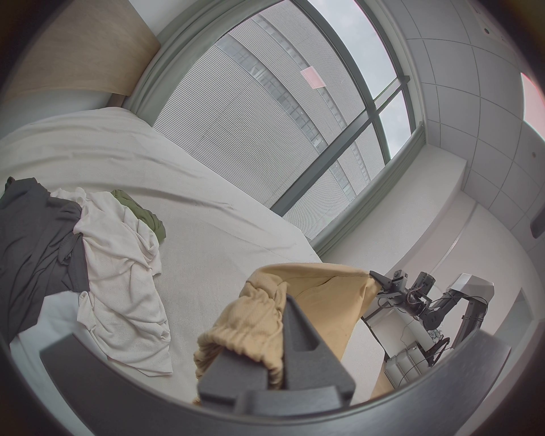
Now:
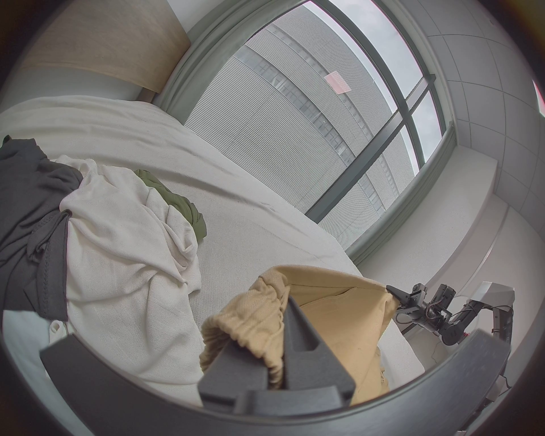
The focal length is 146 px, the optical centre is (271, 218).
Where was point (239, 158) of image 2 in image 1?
[205, 157]
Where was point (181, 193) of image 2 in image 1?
[146, 205]
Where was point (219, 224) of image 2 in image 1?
[177, 227]
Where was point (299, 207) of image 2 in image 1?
[267, 198]
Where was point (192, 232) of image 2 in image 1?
[154, 236]
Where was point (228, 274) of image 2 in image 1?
[181, 263]
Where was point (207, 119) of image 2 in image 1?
[174, 120]
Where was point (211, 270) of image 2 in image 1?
[168, 261]
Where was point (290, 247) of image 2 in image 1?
[240, 241]
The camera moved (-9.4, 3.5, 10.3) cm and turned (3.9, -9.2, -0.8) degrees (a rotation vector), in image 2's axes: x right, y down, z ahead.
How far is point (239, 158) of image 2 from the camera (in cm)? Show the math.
Same point in image 1: (205, 157)
Lens distortion: too large to triangulate
Estimated depth ≈ 104.0 cm
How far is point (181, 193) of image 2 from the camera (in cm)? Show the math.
Same point in image 1: (146, 205)
Lens distortion: too large to triangulate
Estimated depth ≈ 27.4 cm
